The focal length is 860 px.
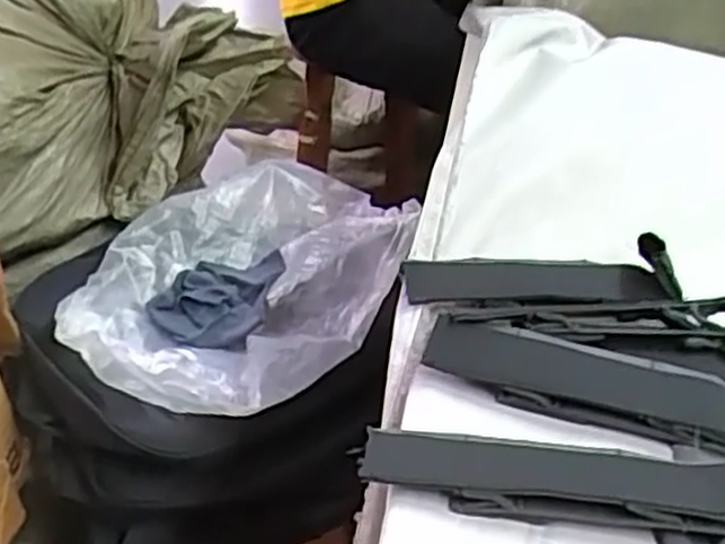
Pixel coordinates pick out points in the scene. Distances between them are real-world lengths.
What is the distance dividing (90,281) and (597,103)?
61.5 centimetres

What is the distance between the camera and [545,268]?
1.963 feet

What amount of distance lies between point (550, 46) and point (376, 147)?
123.3cm

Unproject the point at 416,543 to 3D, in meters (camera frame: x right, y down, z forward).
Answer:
(0.027, 0.134, 0.423)

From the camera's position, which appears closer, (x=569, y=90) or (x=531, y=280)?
(x=531, y=280)

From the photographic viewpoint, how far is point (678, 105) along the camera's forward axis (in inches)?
27.50

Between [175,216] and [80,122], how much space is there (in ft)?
0.77

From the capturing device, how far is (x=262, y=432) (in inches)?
34.02

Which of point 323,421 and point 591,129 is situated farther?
point 323,421

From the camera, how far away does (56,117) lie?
3.666 feet

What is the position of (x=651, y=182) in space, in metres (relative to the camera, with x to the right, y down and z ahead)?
(0.215, -0.067, 0.637)

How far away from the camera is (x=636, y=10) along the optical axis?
91.6 centimetres

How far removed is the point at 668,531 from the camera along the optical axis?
16.24 inches

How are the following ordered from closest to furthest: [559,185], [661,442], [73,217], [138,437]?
[661,442] → [559,185] → [138,437] → [73,217]

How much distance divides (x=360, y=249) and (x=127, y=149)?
40.1cm

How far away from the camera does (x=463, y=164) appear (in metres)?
0.64

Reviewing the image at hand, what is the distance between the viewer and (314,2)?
4.900 ft

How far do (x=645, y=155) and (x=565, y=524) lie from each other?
323 millimetres

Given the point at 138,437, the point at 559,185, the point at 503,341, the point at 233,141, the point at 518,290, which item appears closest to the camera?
the point at 503,341

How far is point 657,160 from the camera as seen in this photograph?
2.117 feet

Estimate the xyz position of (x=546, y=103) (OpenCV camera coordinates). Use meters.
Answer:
(0.148, -0.136, 0.689)

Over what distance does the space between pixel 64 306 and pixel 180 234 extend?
0.19 m

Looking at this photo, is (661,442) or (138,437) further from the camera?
(138,437)
